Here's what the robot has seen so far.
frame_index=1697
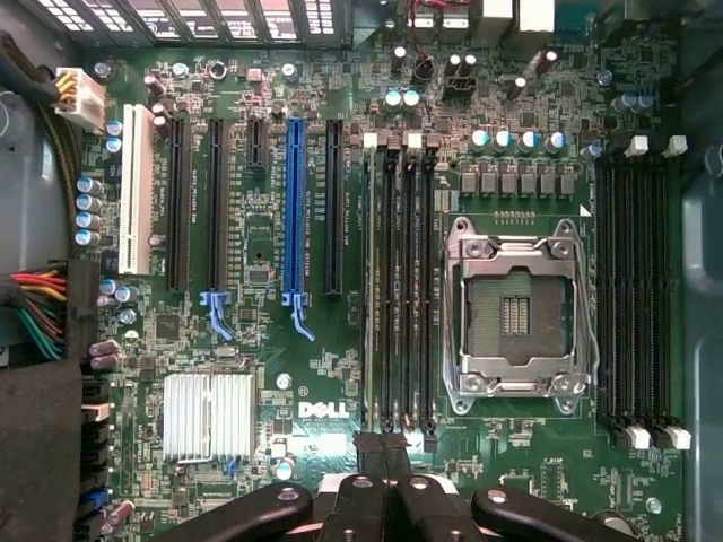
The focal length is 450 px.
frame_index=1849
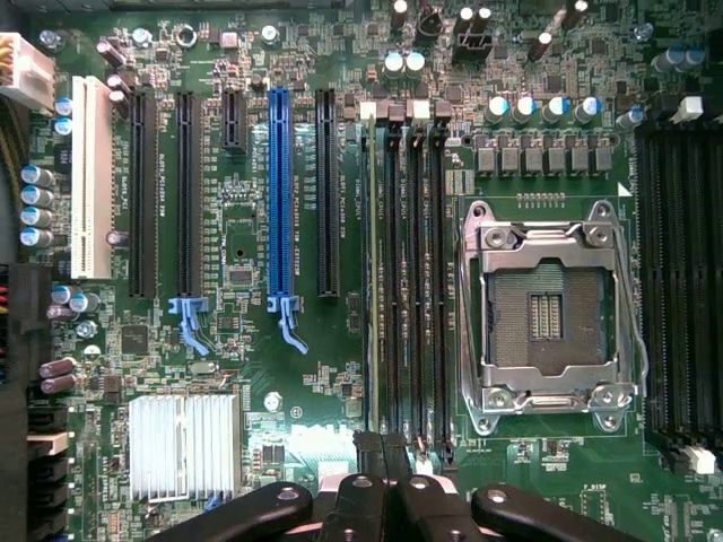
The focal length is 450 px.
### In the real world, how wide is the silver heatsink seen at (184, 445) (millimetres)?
47 mm

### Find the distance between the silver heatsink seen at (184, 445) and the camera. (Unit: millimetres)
188 mm

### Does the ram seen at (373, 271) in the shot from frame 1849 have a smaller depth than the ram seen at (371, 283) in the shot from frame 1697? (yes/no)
Yes

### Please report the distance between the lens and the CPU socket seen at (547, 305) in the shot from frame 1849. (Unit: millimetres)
198 mm

